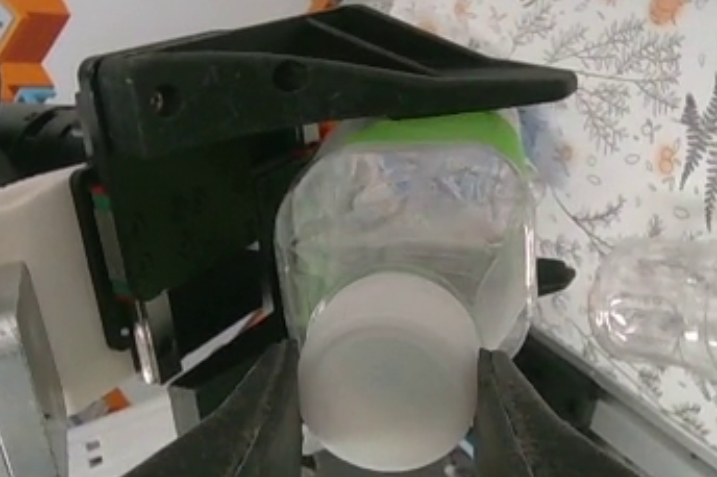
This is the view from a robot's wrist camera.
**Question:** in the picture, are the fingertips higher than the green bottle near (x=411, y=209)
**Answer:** no

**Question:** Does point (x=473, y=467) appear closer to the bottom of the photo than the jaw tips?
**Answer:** yes

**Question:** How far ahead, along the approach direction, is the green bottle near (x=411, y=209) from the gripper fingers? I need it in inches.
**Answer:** about 1.7 in

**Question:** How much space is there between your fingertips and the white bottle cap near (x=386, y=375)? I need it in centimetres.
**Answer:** about 0.6 cm

